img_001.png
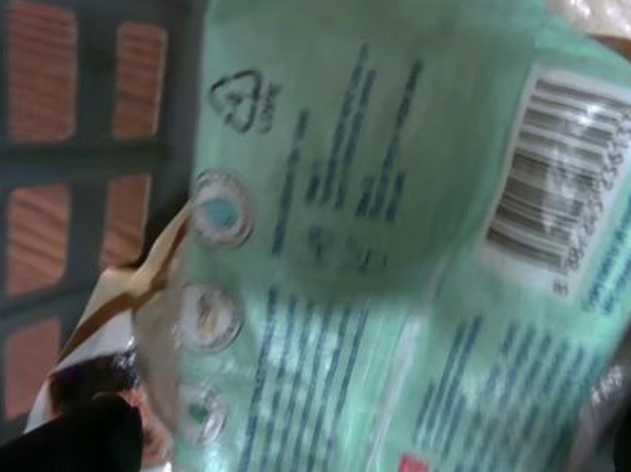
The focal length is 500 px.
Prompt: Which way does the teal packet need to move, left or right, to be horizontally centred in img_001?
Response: Left

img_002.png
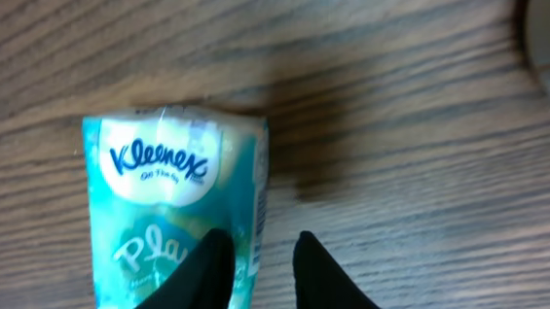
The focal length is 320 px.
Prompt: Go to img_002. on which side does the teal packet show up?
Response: Left

